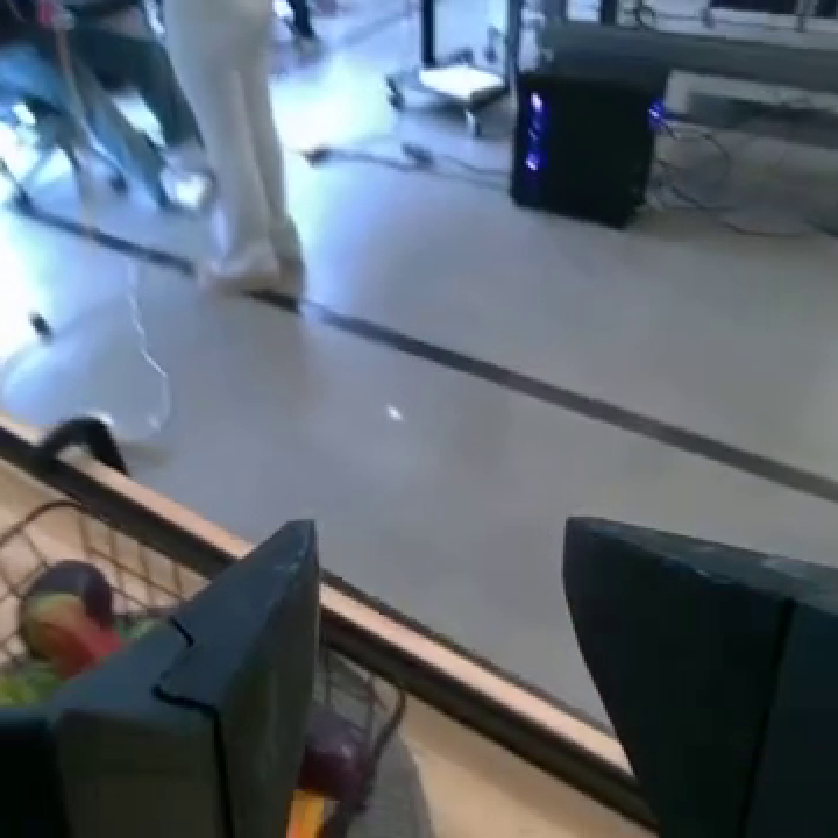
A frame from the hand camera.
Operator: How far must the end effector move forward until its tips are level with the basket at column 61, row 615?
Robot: Around 26.7 cm forward.
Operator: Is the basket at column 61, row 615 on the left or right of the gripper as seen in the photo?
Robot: For the basket at column 61, row 615, it's left.
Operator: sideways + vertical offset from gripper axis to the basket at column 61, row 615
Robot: Move the gripper 19.2 cm left and 20.0 cm down.
